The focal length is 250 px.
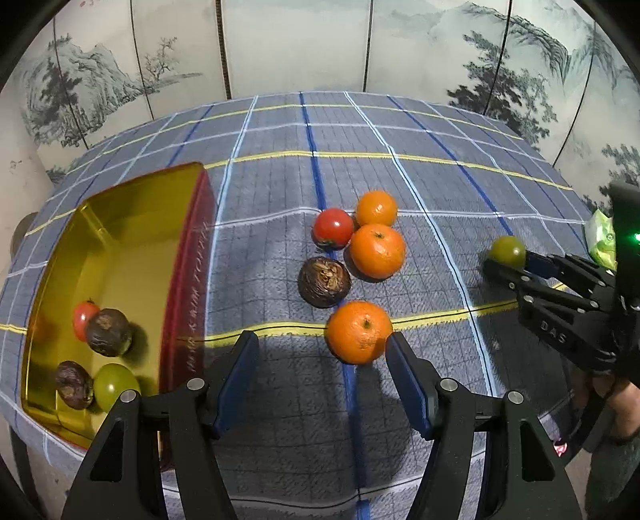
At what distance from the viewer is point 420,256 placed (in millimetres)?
192

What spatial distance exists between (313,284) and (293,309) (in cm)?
2.1

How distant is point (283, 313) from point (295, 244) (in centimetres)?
6.0

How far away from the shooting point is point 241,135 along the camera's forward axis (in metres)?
0.319

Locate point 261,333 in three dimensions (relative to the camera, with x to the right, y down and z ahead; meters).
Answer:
(-0.037, 0.039, 0.147)

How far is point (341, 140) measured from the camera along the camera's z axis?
0.304 m

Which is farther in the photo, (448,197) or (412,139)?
(412,139)

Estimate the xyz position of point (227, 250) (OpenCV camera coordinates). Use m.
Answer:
(-0.078, -0.017, 0.192)

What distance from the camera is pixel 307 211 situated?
214 millimetres

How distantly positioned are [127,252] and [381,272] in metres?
0.237

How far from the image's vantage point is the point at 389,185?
0.245m

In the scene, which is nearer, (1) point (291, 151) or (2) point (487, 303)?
(2) point (487, 303)

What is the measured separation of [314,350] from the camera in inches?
5.58

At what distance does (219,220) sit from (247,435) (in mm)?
181

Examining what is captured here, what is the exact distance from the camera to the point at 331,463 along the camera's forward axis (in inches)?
4.16

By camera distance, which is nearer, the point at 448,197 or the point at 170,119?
the point at 448,197

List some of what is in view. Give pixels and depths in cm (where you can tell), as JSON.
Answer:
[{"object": "green fruit", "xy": [116, 384]}, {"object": "red toffee tin", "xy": [192, 280], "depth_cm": 14.4}, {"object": "red tomato", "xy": [84, 320]}, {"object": "dark fruit", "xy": [324, 282], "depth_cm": 15.5}]

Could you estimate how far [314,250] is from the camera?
0.622 feet
